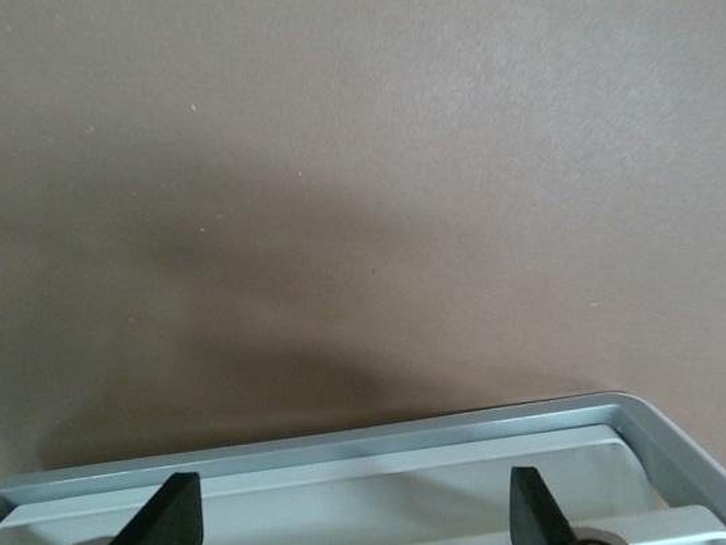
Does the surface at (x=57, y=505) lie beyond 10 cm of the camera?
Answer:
Yes
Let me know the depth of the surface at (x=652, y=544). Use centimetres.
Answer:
13.9
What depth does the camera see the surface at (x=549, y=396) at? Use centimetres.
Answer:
21.9
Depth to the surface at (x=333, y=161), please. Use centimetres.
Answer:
19.9
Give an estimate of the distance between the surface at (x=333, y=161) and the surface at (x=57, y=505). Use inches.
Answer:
7.0
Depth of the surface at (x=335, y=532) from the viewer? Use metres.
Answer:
0.194
